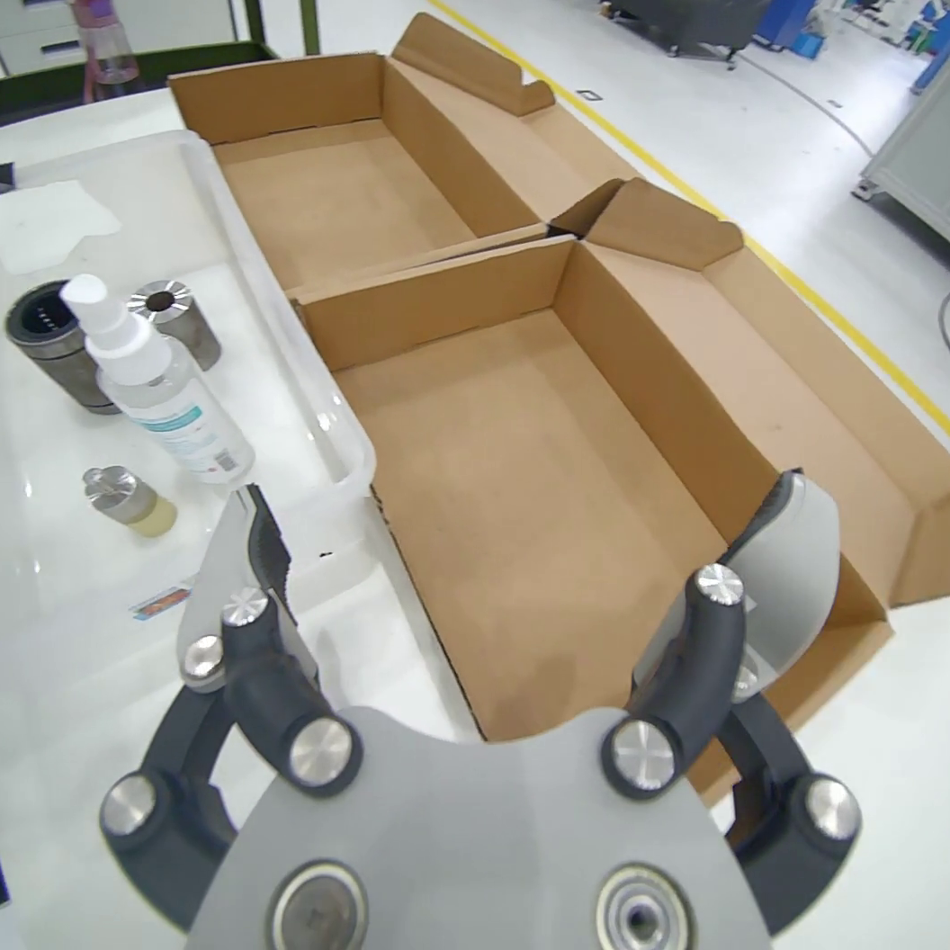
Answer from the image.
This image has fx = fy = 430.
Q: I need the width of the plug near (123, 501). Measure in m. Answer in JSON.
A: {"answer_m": 0.024}
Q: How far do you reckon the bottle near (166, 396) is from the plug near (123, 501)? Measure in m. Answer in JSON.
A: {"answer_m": 0.067}
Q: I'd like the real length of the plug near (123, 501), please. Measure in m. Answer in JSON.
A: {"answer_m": 0.054}
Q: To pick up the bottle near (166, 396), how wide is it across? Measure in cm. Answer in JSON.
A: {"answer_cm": 4.1}
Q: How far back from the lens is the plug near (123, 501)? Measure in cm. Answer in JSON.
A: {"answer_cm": 21.3}
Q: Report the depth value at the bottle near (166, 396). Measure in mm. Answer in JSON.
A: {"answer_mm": 194}
